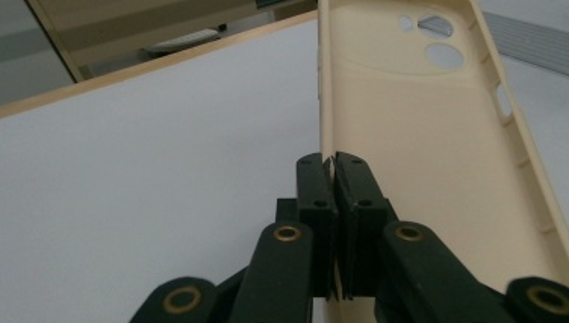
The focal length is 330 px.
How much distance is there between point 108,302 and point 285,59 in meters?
0.299

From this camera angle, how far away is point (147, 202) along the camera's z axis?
231mm

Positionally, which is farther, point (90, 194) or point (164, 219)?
point (90, 194)

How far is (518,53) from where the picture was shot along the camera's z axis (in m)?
0.324

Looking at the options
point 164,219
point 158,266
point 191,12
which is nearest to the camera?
point 158,266

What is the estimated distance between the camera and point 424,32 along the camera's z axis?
168mm

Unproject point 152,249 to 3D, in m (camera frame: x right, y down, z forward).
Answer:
(-0.080, 0.053, 0.199)

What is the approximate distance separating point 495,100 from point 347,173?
98 mm

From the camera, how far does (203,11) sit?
1384 millimetres

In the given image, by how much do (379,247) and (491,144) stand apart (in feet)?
0.301

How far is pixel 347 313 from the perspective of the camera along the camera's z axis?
0.091 meters

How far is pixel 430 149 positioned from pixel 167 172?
0.194m

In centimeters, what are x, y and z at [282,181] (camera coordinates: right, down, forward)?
(-0.1, 1.4, 23.1)

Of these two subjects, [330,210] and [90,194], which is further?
[90,194]

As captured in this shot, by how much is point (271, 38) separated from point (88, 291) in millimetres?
362

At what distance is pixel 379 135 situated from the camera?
5.13 inches

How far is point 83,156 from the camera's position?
284 millimetres

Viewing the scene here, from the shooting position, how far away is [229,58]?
40.7cm

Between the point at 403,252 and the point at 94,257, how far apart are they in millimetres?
199

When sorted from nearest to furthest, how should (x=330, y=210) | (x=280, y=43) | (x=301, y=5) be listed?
(x=330, y=210)
(x=280, y=43)
(x=301, y=5)

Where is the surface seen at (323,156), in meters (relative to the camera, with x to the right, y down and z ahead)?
(0.012, -0.001, 0.102)

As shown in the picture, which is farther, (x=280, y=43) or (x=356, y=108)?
(x=280, y=43)

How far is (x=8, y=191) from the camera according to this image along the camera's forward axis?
0.259 metres
